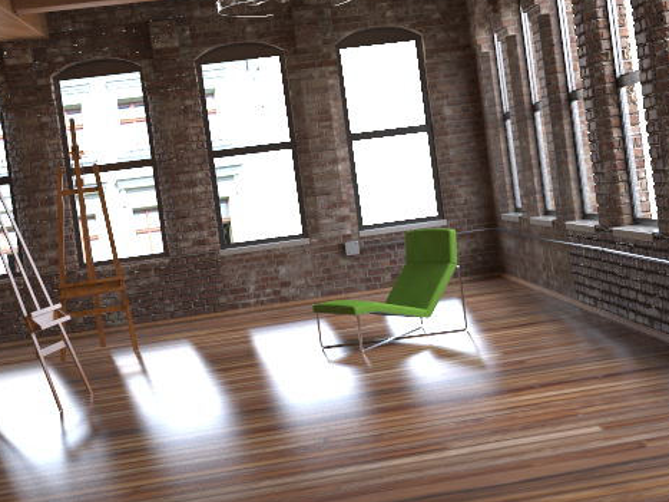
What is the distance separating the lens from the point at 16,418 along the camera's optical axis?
8.61 metres

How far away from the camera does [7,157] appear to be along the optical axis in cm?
1363

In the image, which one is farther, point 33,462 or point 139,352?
point 139,352

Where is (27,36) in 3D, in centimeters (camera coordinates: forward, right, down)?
(1303, -305, -215)

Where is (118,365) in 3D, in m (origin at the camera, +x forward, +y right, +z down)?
(10.66, -1.75, 0.92)

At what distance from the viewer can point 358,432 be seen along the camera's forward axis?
6458 mm

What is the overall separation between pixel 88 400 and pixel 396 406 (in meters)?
2.76

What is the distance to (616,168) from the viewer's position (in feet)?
28.8

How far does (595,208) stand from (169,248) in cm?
534

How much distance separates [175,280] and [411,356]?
534cm

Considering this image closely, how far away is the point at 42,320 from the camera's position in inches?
349

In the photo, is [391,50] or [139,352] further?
[391,50]

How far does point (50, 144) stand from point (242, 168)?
1.98 m

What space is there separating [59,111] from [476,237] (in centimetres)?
460

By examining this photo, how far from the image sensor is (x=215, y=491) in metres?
5.66

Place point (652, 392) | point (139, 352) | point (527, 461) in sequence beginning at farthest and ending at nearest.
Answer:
1. point (139, 352)
2. point (652, 392)
3. point (527, 461)

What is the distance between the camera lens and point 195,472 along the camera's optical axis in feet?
20.0

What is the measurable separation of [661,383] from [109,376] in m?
4.89

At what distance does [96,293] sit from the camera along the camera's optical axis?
11511 millimetres

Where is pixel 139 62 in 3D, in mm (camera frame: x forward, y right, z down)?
(13458, -2017, -1970)

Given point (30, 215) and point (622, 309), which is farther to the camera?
point (30, 215)

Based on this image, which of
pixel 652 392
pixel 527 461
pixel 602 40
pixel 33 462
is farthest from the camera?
pixel 602 40

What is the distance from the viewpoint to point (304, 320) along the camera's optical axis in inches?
474
